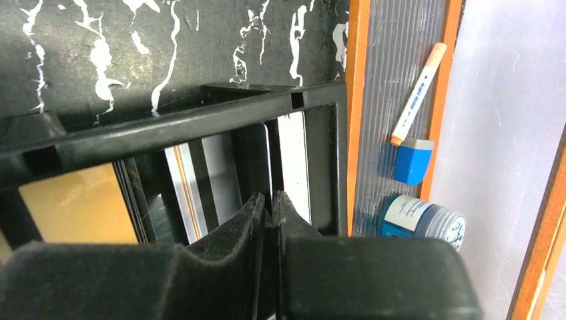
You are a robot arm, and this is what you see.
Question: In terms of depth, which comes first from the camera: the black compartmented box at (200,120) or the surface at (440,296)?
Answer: Looking at the black compartmented box at (200,120) and the surface at (440,296), the camera sits closer to the surface at (440,296).

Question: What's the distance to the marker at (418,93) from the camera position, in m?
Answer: The estimated depth of the marker at (418,93) from the camera is 0.300 metres.

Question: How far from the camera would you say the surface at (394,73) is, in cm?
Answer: Looking through the camera, the surface at (394,73) is about 28.5 centimetres away.

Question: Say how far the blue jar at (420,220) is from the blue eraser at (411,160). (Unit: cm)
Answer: The direct distance between the blue jar at (420,220) and the blue eraser at (411,160) works out to 6.3 centimetres.

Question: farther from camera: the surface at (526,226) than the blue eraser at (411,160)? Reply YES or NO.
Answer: YES

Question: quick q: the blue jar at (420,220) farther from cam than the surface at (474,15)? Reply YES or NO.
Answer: NO

